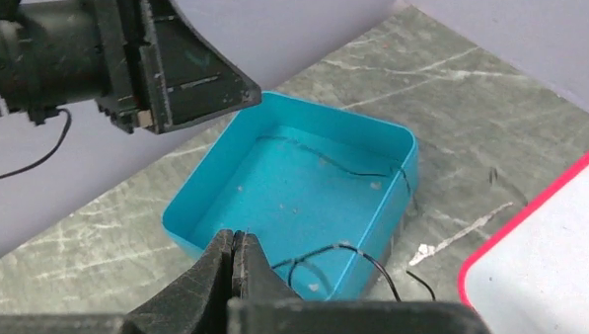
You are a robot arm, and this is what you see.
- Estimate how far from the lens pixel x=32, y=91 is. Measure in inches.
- 8.4in.
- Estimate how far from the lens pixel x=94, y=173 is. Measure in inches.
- 19.8in.
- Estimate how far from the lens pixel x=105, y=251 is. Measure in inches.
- 17.9in.
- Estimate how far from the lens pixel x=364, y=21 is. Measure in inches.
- 23.1in.
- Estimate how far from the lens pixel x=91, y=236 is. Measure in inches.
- 18.6in.
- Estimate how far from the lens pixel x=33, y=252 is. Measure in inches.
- 18.8in.
